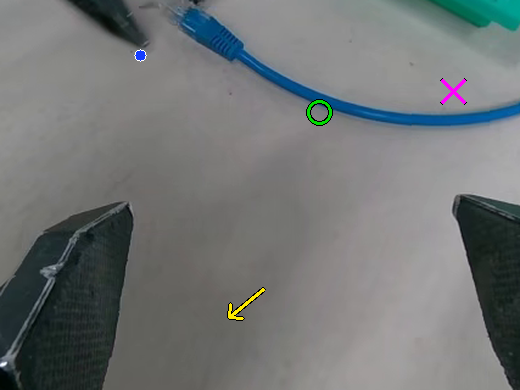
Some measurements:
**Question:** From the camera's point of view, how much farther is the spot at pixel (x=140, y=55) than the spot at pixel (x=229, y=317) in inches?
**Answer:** ~1.8in

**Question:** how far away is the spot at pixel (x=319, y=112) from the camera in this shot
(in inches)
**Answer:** ~7.8in

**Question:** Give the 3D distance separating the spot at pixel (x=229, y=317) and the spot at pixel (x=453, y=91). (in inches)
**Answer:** ~5.5in

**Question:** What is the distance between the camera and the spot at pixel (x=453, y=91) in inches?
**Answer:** ~8.4in

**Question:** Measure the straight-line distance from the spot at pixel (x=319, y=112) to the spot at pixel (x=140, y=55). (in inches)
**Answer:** ~3.2in

